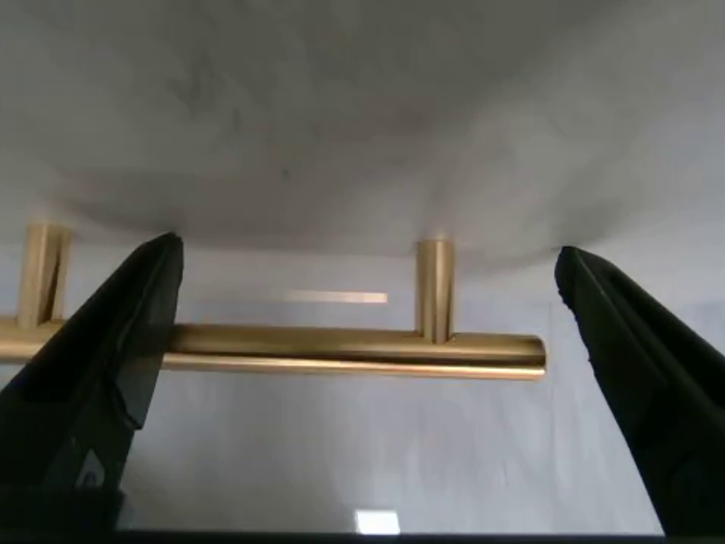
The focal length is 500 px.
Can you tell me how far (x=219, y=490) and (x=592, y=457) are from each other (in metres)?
0.375

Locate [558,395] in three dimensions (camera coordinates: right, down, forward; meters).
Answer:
(0.196, 0.124, 0.505)

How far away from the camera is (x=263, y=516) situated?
481 millimetres

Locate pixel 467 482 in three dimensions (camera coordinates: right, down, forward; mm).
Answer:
(103, 210, 495)

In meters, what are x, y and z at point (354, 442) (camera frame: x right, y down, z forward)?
(-0.009, 0.167, 0.484)

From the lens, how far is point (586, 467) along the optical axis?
1.661 feet

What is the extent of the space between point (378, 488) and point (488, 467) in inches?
4.41

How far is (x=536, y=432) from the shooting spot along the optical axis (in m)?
0.502

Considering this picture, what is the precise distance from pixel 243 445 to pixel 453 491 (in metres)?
0.213

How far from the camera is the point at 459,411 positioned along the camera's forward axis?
1.620 ft

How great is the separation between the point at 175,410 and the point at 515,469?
1.121 ft

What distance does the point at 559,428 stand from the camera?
50.4 centimetres

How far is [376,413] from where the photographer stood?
0.486 metres

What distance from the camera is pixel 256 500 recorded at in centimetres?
48.0

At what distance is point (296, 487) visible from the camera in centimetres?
48.2

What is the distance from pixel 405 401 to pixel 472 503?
124 millimetres

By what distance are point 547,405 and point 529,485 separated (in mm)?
82

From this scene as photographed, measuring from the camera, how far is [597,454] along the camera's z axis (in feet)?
1.666
